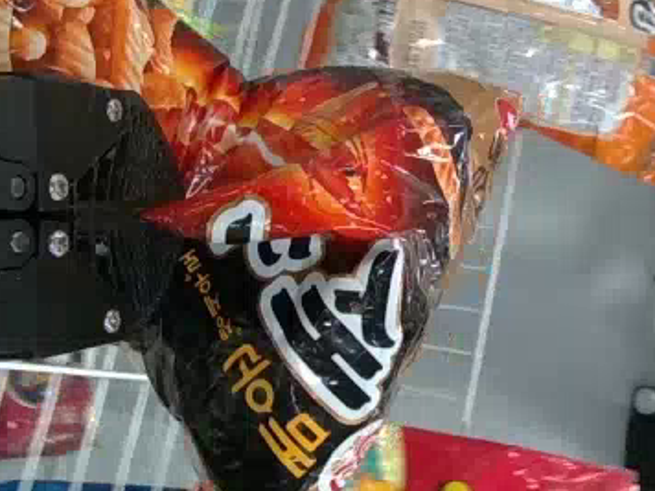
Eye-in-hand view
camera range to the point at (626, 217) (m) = 3.64
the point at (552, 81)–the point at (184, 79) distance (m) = 0.26
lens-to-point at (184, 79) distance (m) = 0.19
